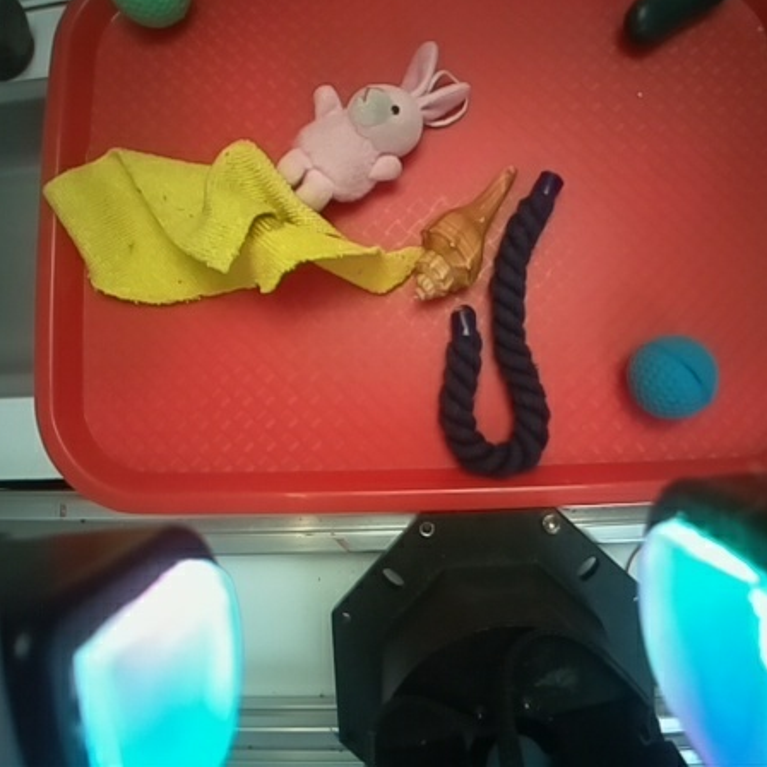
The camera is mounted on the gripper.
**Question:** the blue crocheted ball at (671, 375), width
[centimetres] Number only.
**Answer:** 4.2

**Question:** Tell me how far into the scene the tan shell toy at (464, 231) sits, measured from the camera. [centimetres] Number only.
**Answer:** 28.1

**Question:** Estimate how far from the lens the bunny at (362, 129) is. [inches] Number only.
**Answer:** 10.9

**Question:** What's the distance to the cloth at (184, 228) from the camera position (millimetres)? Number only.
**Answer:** 280

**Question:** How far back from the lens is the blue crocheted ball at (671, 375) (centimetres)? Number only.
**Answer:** 26.8

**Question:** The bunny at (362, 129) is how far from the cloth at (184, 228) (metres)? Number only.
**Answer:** 0.102

